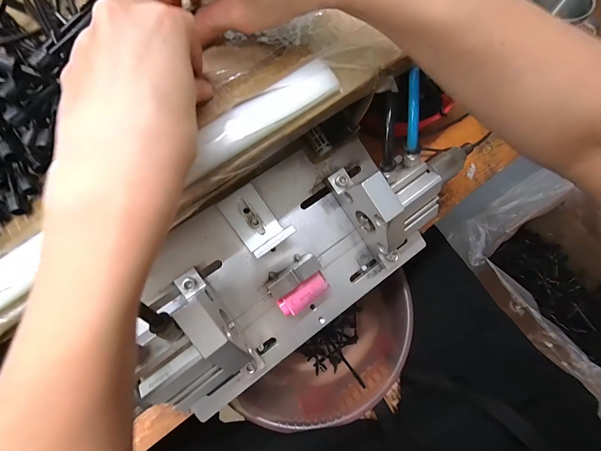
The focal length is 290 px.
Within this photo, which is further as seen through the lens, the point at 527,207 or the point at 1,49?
the point at 527,207

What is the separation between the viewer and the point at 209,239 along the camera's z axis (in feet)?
0.86

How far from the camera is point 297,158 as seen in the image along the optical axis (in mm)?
283

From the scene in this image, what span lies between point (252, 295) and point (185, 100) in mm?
186

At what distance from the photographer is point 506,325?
415mm

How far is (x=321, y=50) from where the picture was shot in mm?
212

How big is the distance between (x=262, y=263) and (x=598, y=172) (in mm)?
256

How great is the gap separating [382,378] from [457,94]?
44.5cm

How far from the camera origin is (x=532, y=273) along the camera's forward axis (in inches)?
31.74

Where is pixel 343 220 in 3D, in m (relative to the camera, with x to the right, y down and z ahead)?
(0.043, -0.005, 0.289)

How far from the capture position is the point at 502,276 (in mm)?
583

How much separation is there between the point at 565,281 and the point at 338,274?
0.94 metres

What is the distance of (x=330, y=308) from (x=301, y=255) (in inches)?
2.40

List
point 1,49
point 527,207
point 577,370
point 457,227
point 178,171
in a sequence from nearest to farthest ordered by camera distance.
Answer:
1. point 178,171
2. point 1,49
3. point 577,370
4. point 527,207
5. point 457,227

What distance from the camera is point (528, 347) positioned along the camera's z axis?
0.40 meters

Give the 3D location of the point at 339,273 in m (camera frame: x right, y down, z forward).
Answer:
(0.040, 0.048, 0.288)

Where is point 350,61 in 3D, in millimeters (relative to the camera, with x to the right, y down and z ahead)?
(37, -121, 211)

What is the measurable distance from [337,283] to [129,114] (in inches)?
8.97

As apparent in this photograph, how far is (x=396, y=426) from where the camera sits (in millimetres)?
376

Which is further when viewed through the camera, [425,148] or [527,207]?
[527,207]

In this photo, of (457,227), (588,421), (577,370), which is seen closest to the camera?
(588,421)

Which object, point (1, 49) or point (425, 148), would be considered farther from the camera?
point (425, 148)

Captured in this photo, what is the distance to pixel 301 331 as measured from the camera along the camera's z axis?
0.903 ft
